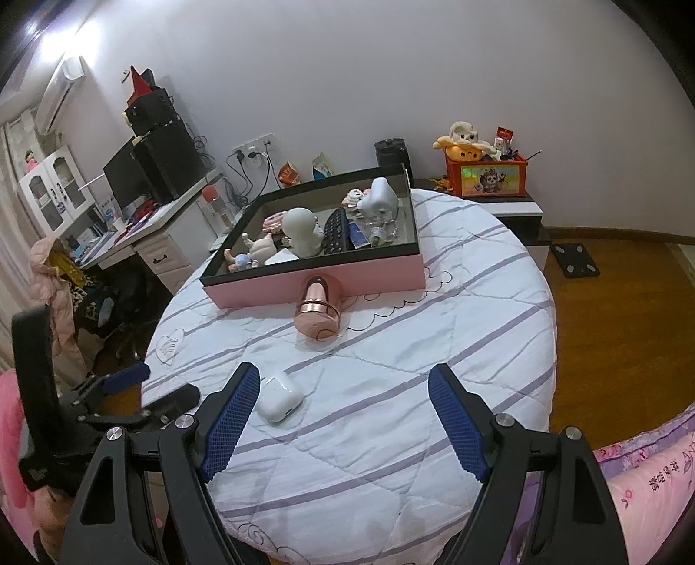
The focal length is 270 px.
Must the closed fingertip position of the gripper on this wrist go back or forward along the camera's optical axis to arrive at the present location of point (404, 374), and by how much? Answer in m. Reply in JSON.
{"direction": "forward", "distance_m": 0.092}

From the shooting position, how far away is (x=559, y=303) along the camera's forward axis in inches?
36.42

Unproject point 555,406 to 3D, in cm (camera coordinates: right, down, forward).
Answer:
(76.2, 38.6, 67.2)

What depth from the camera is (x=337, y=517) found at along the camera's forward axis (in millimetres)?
149

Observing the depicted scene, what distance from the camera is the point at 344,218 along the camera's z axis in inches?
14.56

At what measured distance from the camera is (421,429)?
18.3 cm

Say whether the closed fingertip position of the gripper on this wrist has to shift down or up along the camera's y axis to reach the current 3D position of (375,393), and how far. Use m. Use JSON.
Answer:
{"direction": "down", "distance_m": 0.045}

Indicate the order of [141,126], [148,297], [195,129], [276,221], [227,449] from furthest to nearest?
[148,297] > [195,129] > [141,126] > [276,221] > [227,449]

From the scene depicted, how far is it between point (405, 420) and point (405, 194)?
36.4 centimetres

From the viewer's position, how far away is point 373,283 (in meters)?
0.29

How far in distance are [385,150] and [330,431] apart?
3.496 ft

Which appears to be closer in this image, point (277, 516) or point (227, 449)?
point (227, 449)

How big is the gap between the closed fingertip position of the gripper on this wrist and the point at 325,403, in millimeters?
111

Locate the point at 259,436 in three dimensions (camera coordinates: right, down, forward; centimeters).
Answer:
(-7.6, 12.7, 21.4)

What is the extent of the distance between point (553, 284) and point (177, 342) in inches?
56.43

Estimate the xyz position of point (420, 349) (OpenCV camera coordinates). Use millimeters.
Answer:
(71, 47, 234)

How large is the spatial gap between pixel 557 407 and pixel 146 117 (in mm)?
2087

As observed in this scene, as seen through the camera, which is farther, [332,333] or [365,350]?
[332,333]

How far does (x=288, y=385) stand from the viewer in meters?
0.23

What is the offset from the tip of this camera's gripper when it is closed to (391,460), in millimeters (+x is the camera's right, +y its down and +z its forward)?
(36, 86, 44)

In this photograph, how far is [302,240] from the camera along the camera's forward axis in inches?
14.03

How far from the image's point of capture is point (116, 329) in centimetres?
128.5

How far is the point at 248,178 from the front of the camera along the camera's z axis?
4.240 feet

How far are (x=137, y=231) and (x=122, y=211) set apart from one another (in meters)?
0.82

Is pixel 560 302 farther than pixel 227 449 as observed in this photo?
Yes

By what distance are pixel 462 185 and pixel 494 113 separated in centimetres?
43.0

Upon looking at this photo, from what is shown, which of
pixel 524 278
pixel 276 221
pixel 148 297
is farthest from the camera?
pixel 148 297
